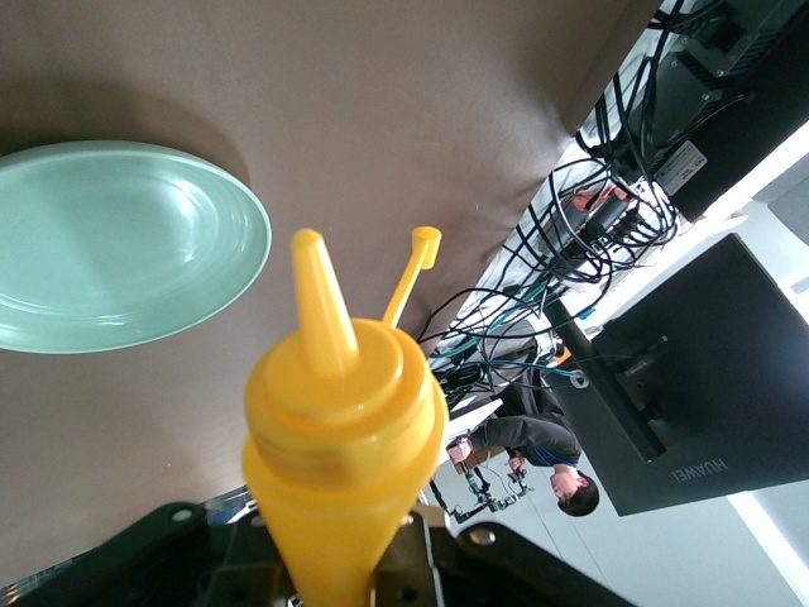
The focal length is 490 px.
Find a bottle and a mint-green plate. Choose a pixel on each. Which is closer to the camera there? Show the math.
Bottle: pixel (341, 469), depth: about 8.9 cm
Mint-green plate: pixel (114, 247), depth: about 32.3 cm
Compare the depths: 8.9 < 32.3
Answer: bottle
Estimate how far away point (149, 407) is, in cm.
55.3
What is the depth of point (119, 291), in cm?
36.2
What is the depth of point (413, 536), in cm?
11.0
